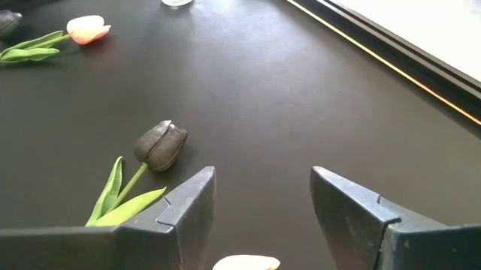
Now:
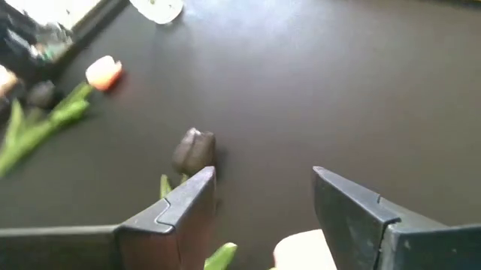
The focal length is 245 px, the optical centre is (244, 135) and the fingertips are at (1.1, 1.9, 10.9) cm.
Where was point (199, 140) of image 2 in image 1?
[171, 134]
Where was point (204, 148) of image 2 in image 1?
[175, 142]
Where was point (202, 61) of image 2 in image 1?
[197, 57]
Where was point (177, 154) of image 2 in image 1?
[144, 141]
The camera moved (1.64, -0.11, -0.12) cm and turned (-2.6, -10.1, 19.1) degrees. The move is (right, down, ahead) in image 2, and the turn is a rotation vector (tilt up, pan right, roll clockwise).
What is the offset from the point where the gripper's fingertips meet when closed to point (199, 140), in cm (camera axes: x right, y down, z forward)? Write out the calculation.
Same point in image 1: (171, 134)
Lens distortion: small
Corrected for the turn = (171, 134) rotated by (2.6, 10.1, -19.1) degrees = (217, 139)
Disparity in x = 217 - 199 = 18 px
Pixels from centre = 217 - 244 = -27 px
Depth = (focal length · move right - pixels from centre · move ahead) / disparity = (245 · 1.64 - (-27) · (-0.12)) / 18 = (401.8 - 3.24) / 18 = 398.56 / 18 = 22.1 cm
Right of the camera = (x - centre x) · depth / focal length = (199 - 244) · 22.1 / 245 = -4.1 cm
Down from the camera = (y - centre y) · depth / focal length = (140 - 135) · 22.1 / 245 = 0.5 cm
From the fingertips = (right, down, depth) - fingertips = (-4.1, 0.5, 22.1) - (1.1, 1.9, 10.9) = (-5.2, -1.4, 11.2) cm
Between the fingers? no
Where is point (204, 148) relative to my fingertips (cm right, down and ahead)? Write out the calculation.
Same point in image 1: (175, 142)
Lens distortion: small
Corrected for the turn = (175, 142) rotated by (2.6, 10.1, -19.1) degrees = (223, 145)
Disparity in x = 223 - 204 = 19 px
Pixels from centre = 223 - 244 = -21 px
Depth = (focal length · move right - pixels from centre · move ahead) / disparity = (245 · 1.64 - (-21) · (-0.12)) / 19 = (401.8 - 2.52) / 19 = 399.28 / 19 = 21.0 cm
Right of the camera = (x - centre x) · depth / focal length = (204 - 244) · 21.0 / 245 = -3.4 cm
Down from the camera = (y - centre y) · depth / focal length = (148 - 135) · 21.0 / 245 = 1.1 cm
From the fingertips = (right, down, depth) - fingertips = (-3.4, 1.1, 21.0) - (1.1, 1.9, 10.9) = (-4.5, -0.8, 10.1) cm
Between the fingers? no
